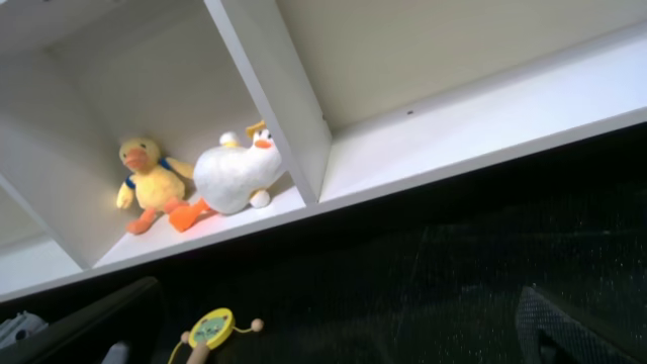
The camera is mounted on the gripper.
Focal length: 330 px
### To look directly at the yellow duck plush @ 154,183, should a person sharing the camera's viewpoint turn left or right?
left

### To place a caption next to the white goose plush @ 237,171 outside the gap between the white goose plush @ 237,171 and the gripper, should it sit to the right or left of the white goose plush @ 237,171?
left

